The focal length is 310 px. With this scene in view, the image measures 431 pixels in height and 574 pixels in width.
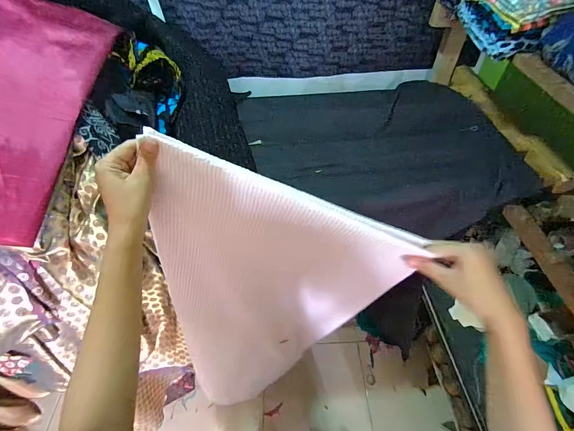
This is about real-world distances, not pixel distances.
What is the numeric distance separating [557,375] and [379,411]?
26.93 inches

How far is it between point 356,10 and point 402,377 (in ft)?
4.234

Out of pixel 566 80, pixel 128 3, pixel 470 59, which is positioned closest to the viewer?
pixel 566 80

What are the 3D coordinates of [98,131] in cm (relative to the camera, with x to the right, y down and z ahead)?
(-37.0, -16.4, 59.8)

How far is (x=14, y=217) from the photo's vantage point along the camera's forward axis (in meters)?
0.482

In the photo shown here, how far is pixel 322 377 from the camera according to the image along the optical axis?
117.3 cm

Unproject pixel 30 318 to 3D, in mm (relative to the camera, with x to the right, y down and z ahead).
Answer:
(-452, 182, 537)

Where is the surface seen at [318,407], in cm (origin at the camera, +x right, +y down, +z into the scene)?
(11.6, 70.1, 111.7)

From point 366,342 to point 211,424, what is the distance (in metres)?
0.665

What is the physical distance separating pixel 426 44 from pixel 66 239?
1140mm

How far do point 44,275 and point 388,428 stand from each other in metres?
1.169

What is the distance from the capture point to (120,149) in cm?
34.1

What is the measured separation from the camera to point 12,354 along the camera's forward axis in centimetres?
57.0

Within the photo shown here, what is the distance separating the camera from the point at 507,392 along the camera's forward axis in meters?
0.324

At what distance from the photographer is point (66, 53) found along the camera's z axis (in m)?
0.587

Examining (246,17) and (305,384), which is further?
(305,384)

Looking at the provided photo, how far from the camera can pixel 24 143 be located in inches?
20.38

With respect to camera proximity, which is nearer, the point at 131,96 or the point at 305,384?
the point at 131,96

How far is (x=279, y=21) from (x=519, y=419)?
3.440 ft

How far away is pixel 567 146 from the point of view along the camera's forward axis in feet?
2.241

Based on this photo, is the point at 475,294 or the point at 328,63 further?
the point at 328,63

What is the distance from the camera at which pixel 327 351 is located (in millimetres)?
1224

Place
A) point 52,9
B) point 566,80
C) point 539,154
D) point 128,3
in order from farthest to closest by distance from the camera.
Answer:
1. point 128,3
2. point 539,154
3. point 52,9
4. point 566,80
